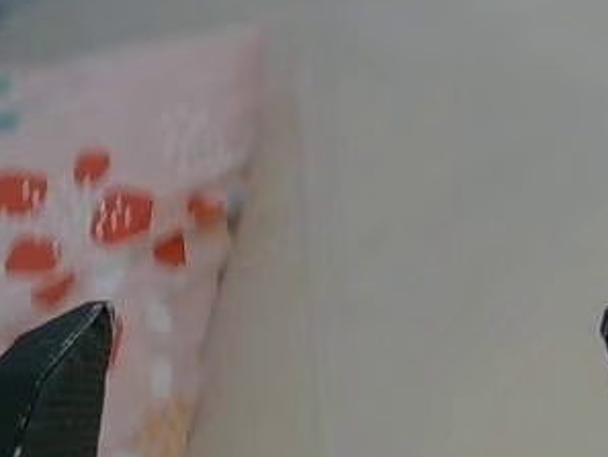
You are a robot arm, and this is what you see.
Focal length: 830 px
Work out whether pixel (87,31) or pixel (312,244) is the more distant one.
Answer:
pixel (87,31)
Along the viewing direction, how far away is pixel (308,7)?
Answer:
783 millimetres
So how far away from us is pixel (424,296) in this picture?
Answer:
501 millimetres
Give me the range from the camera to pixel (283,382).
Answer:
483 millimetres
